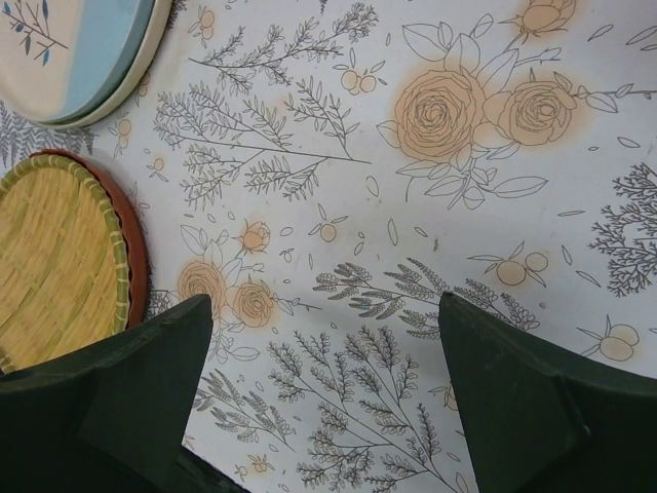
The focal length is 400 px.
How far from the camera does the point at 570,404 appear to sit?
0.223ft

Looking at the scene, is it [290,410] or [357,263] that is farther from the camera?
[290,410]

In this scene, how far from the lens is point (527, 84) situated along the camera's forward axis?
0.165m

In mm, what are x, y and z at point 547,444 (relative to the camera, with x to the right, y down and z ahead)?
(41, 36, 75)

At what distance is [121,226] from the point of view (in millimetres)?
255

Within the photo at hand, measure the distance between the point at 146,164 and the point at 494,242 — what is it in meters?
0.222

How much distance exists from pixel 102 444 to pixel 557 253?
16.6cm

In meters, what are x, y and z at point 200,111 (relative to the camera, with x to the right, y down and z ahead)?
(-0.078, -0.085, 0.244)

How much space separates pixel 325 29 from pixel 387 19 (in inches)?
1.29

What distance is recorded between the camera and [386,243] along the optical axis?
196 millimetres

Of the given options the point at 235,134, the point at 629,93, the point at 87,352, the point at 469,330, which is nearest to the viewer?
the point at 87,352

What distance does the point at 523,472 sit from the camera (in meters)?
0.084

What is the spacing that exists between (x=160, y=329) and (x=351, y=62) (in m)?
0.158

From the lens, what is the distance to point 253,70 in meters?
0.225

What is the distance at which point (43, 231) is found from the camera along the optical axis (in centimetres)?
30.5

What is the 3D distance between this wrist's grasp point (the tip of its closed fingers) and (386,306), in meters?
0.058

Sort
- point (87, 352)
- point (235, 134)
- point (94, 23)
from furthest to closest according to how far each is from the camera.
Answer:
point (94, 23) > point (235, 134) > point (87, 352)

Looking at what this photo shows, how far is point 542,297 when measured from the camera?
167 millimetres

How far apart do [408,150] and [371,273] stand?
0.062 metres

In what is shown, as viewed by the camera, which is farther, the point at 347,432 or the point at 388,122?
the point at 347,432

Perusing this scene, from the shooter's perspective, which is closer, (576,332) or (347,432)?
(576,332)

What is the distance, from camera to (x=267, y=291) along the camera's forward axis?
230 mm

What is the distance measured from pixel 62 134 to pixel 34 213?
0.064m

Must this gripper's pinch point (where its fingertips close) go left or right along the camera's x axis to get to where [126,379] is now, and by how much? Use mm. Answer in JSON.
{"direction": "left", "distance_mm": 42}

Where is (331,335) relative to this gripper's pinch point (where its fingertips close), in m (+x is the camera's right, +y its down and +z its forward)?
(0.003, 0.025, 0.064)

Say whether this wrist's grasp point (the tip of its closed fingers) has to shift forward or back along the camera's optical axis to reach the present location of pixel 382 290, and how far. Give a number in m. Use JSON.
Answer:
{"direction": "forward", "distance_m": 0.050}

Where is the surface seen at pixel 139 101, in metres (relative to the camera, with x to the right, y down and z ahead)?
(-0.127, -0.100, 0.268)
